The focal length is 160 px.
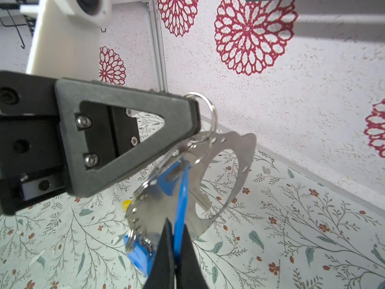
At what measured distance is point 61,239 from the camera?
1.037 ft

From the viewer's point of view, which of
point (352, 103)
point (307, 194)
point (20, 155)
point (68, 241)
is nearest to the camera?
point (20, 155)

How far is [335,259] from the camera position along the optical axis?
1.005ft

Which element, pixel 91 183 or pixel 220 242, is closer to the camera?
pixel 91 183

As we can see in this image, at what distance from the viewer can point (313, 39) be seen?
1.137 feet

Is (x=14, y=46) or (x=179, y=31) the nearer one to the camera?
(x=14, y=46)

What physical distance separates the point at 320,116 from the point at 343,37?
0.483 feet

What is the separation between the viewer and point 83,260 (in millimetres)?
291

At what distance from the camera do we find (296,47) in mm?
369

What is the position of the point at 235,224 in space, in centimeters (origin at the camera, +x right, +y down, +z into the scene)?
(8.6, 15.2, 34.6)

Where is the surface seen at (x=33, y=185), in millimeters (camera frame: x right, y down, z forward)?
(-89, 21, 81)

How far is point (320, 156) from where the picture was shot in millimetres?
438

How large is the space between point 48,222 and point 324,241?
0.570 meters

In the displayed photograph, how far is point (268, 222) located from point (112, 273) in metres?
0.310

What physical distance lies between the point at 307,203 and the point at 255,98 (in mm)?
275

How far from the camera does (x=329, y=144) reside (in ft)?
1.359

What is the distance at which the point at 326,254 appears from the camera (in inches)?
12.25

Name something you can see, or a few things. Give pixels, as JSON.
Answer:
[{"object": "yellow tag", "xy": [126, 203]}, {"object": "keyring", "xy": [215, 118]}, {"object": "keys", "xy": [196, 197]}]
